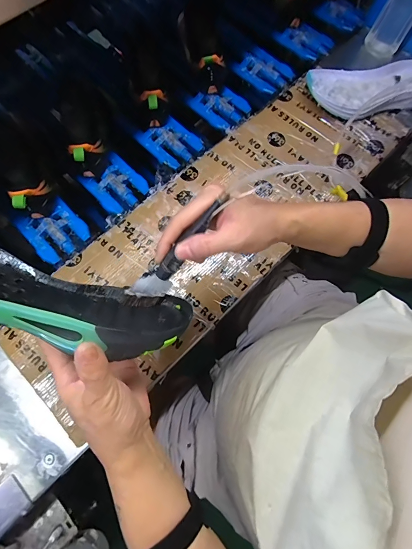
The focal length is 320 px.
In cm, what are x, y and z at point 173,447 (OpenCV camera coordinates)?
(-5.8, 30.3, 57.8)

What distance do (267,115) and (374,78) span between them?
230 mm

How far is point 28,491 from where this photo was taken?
436 mm

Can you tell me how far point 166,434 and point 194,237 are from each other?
0.434 metres

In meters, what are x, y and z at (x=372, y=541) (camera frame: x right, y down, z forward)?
(0.101, 0.162, 0.204)

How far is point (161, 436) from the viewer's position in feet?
1.939

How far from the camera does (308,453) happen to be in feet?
0.931

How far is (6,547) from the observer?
1.506 feet

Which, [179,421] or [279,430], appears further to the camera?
[179,421]

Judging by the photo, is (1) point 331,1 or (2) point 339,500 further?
(1) point 331,1

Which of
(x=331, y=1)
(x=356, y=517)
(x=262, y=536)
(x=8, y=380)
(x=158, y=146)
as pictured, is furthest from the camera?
(x=331, y=1)

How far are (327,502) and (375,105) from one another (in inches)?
26.34

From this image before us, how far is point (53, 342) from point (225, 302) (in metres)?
0.288

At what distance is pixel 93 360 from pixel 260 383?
7.45 inches

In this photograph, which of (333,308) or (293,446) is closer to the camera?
(293,446)

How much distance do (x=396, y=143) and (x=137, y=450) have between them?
0.677 m

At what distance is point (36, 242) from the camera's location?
1.874ft

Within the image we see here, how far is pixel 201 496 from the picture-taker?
0.545m

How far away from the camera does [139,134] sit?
0.652 m

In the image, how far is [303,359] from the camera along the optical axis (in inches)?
12.59

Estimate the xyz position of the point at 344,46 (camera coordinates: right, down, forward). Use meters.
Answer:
(0.323, -0.536, 0.731)

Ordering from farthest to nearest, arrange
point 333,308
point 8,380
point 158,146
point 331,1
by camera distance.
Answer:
point 331,1
point 158,146
point 333,308
point 8,380

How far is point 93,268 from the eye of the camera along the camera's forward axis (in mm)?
518
